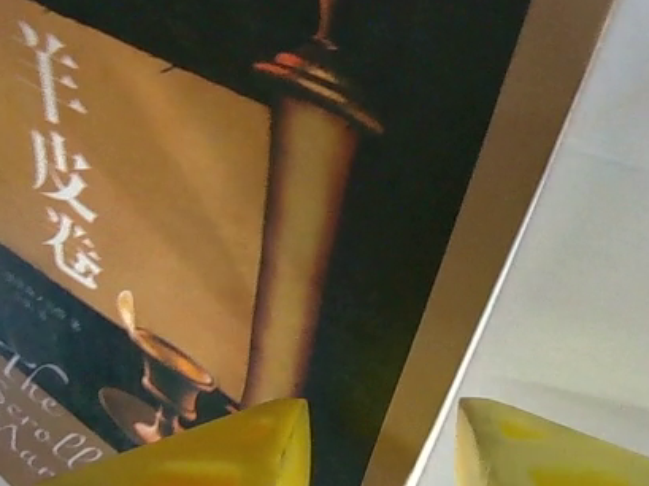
Question: Point (467, 450) — depth? Answer in a sentence.
Answer: Point (467, 450) appears at a camera distance of 8.3 centimeters.

Question: Could you estimate how far point (362, 367) is from the camera? Answer in a sentence.
Answer: The distance between the lens and point (362, 367) is 9.3 centimeters.

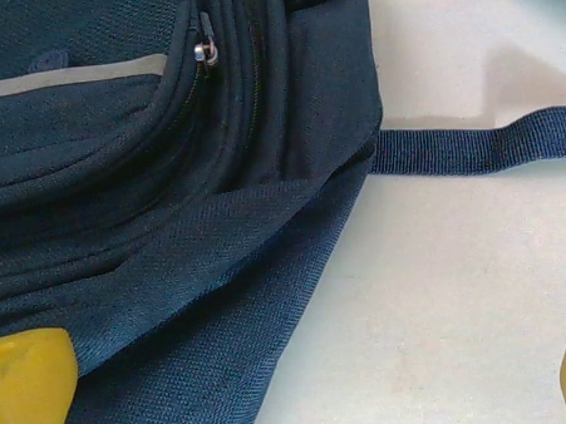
Question: Point (526, 282) — depth? Answer in a sentence.
Answer: Point (526, 282) appears at a camera distance of 16.1 centimeters.

Question: Could you estimate how far point (83, 3) is from the camera? Answer in a sentence.
Answer: The distance between the lens and point (83, 3) is 18.3 centimeters.

